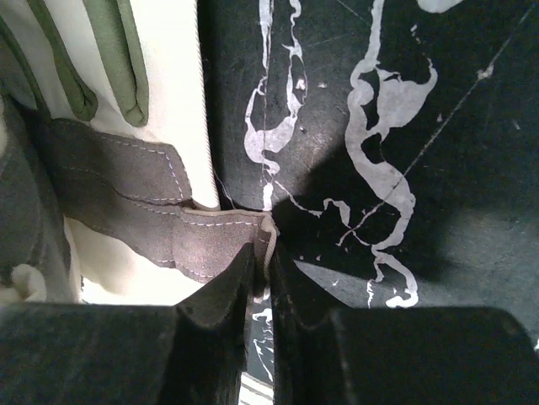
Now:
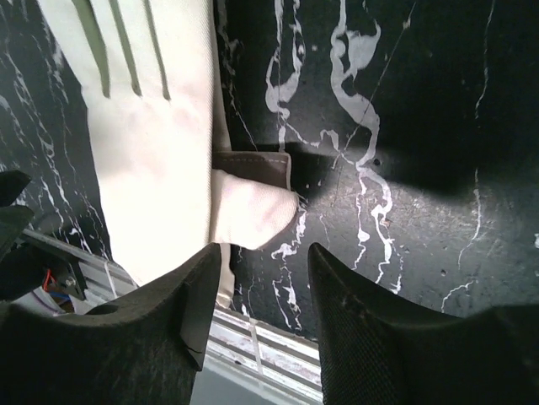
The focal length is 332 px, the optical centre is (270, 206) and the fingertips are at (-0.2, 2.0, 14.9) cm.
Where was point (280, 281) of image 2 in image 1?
[262, 341]
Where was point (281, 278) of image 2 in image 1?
[264, 339]
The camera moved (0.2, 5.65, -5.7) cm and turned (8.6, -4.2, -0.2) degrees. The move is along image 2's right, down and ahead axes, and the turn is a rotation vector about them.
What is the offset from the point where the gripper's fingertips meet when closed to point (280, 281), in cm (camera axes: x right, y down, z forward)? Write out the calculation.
In image 1: (262, 341)
Lens distortion: small
With the camera's turn undone = (262, 341) rotated by (-8.6, 4.2, 0.2) degrees = (286, 404)
Disparity in y = 404 - 281 = 123 px
Pixels from centre = 404 - 206 = 198 px
Depth = (focal length * move down - pixels from centre * move ahead) / disparity = (332 * 5.65 - 198 * (-5.7)) / 123 = (1875.8 - (-1128.6)) / 123 = 3004.4 / 123 = 24.4 cm
Right of the camera = (x - centre x) * depth / focal length = (280 - 270) * 24.4 / 332 = 0.7 cm
Down from the camera = (y - centre y) * depth / focal length = (281 - 206) * 24.4 / 332 = 5.5 cm
From the fingertips = (right, down, depth) - fingertips = (0.7, 5.5, 24.4) - (-0.2, 2.0, 14.9) = (0.9, 3.5, 9.5) cm
If I closed now, would that point be between the fingertips? no
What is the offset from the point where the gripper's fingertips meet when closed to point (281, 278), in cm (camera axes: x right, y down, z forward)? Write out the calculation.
In image 1: (264, 339)
Lens distortion: small
With the camera's turn undone = (264, 339) rotated by (-8.6, 4.2, 0.2) degrees = (288, 401)
Disparity in y = 401 - 278 = 123 px
Pixels from centre = 401 - 206 = 195 px
Depth = (focal length * move down - pixels from centre * move ahead) / disparity = (332 * 5.65 - 195 * (-5.7)) / 123 = (1875.8 - (-1111.5)) / 123 = 2987.3 / 123 = 24.3 cm
Right of the camera = (x - centre x) * depth / focal length = (281 - 270) * 24.3 / 332 = 0.8 cm
Down from the camera = (y - centre y) * depth / focal length = (278 - 206) * 24.3 / 332 = 5.3 cm
From the fingertips = (right, down, depth) - fingertips = (0.8, 5.3, 24.3) - (-0.2, 2.0, 14.9) = (1.0, 3.3, 9.4) cm
If I closed now, would that point be between the fingertips? no
